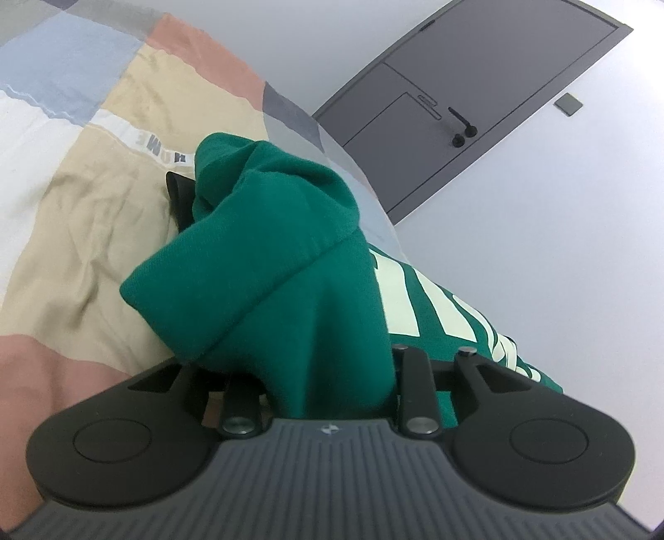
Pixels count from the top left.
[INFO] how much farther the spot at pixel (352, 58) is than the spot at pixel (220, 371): 1.43 metres
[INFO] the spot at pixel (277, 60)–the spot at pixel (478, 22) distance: 1.10 metres
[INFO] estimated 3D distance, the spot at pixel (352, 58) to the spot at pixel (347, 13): 0.31 metres
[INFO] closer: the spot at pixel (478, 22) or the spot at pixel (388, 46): the spot at pixel (478, 22)
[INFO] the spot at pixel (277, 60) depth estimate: 1.38 metres
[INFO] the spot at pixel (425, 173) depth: 1.16 metres
